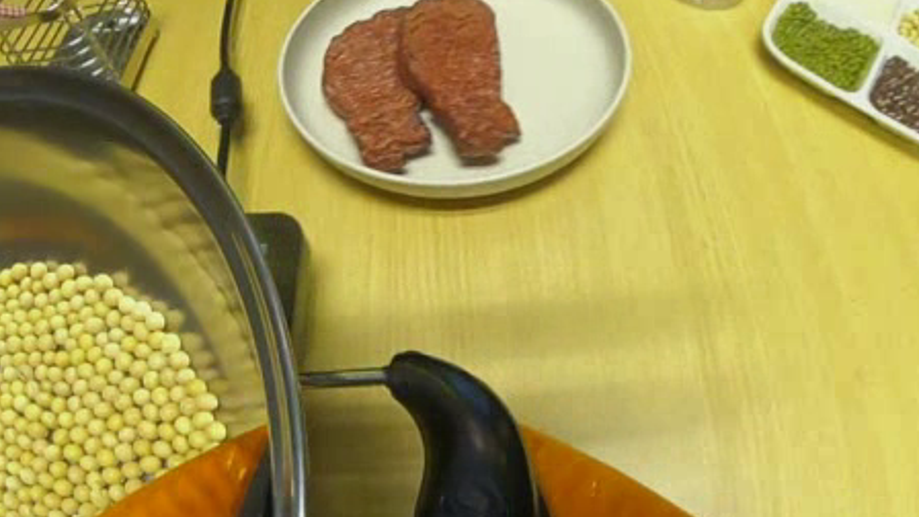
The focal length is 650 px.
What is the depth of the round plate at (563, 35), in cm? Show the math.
Physical size ≈ 20.6 cm
Opposite edges: (280, 73), (628, 73)
Apparent size = 628 - 280 = 348 px
Distance from the camera = focal length × physical size / apparent size = 650 × 20.6 / 348 = 38.5 cm
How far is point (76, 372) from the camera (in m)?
0.188
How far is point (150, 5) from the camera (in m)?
0.489
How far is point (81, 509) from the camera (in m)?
0.154
